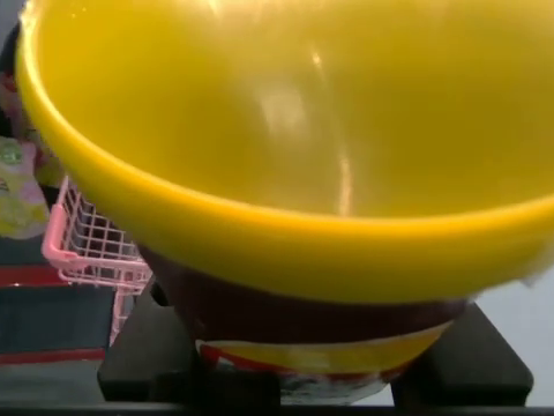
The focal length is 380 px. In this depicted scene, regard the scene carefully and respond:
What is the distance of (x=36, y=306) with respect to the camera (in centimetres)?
97.9

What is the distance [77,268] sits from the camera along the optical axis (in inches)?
18.39

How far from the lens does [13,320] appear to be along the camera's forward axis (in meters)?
0.953

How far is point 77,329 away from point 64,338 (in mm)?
37

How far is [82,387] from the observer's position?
38.99 inches

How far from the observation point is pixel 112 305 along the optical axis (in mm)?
1023

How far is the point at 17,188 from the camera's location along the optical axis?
582 millimetres

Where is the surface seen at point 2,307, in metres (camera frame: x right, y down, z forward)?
(-0.715, 0.261, 0.960)

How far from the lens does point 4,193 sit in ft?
1.934

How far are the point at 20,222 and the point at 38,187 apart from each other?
0.094 meters

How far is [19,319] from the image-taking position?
95.6 cm

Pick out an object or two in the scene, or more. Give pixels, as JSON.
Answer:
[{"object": "yellow lid", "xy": [332, 140]}]

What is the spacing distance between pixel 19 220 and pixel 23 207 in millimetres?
34

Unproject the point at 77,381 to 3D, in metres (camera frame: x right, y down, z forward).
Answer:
(-0.540, 0.472, 1.007)
